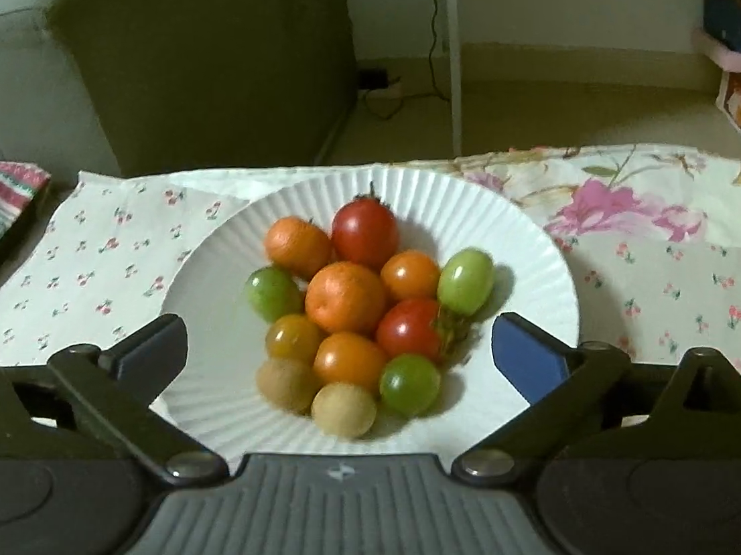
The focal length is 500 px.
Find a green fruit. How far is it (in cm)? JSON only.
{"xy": [467, 278], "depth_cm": 23.6}
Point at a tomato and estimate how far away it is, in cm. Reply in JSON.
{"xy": [363, 226], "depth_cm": 26.7}
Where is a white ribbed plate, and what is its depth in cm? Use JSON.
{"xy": [445, 214], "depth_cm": 29.0}
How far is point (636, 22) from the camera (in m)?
1.00
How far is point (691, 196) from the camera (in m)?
0.31
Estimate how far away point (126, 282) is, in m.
0.33
